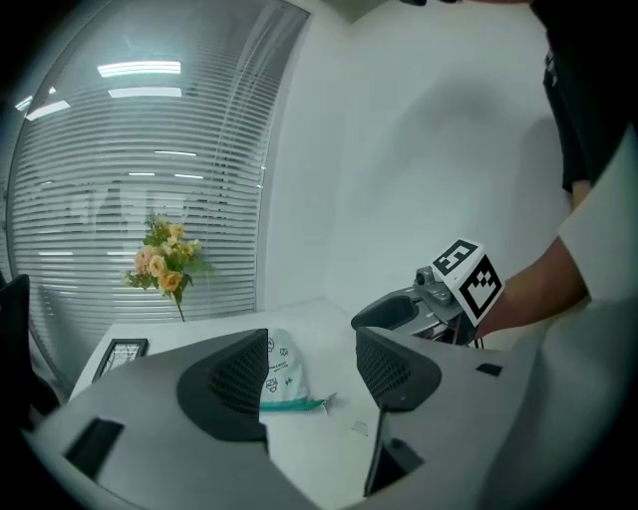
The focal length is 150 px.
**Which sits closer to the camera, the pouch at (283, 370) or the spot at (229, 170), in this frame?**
pouch at (283, 370)

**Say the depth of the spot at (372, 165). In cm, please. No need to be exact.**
47

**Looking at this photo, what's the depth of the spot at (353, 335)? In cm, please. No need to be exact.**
43

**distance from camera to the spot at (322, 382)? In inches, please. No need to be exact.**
10

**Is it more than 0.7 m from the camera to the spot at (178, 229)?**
Nope.

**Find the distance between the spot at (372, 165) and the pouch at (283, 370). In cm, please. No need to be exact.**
65

